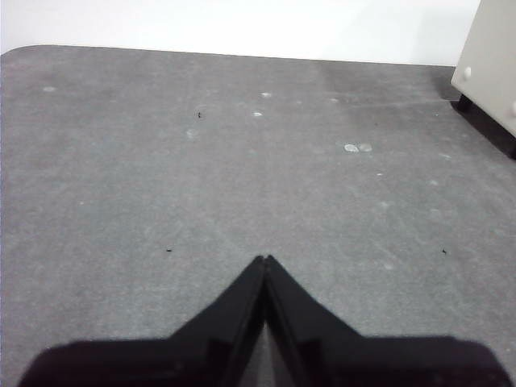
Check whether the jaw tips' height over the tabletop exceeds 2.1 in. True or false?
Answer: true
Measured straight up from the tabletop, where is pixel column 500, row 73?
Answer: Its height is 3.0 in.
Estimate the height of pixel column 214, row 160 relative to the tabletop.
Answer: Its height is 0.0 in.
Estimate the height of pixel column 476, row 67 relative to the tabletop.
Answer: Its height is 2.6 in.
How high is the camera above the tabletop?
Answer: It's 8.0 in up.
